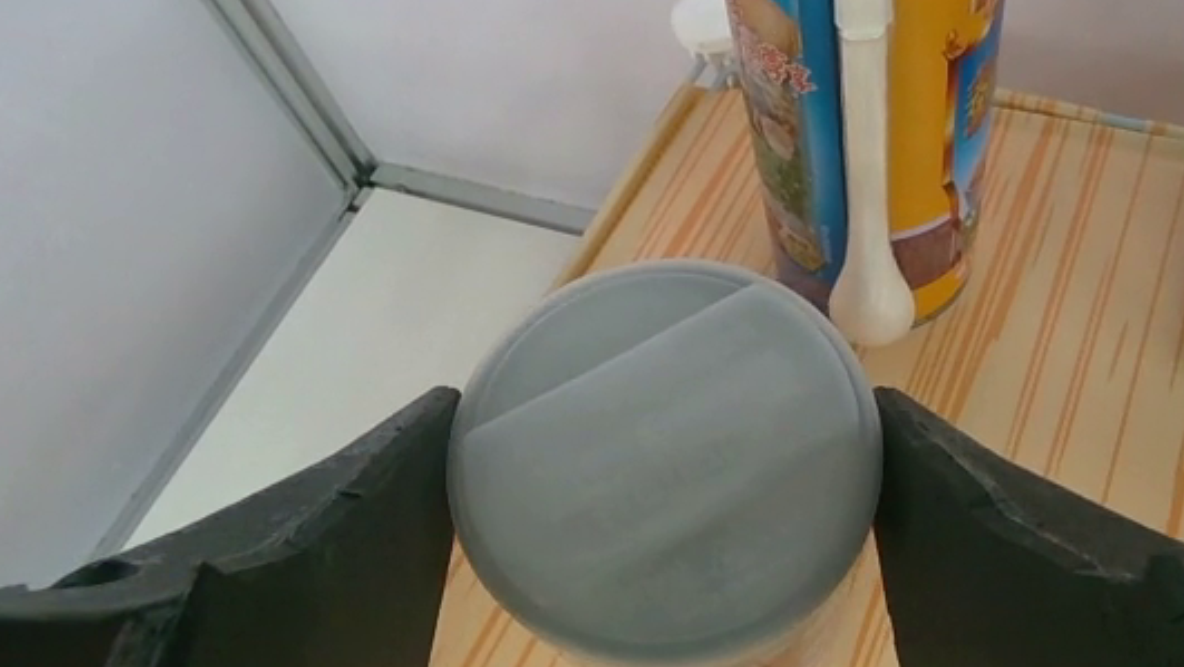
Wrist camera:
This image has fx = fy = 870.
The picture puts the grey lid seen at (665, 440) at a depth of 12.9 cm.
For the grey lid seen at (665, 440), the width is 6.5 cm.
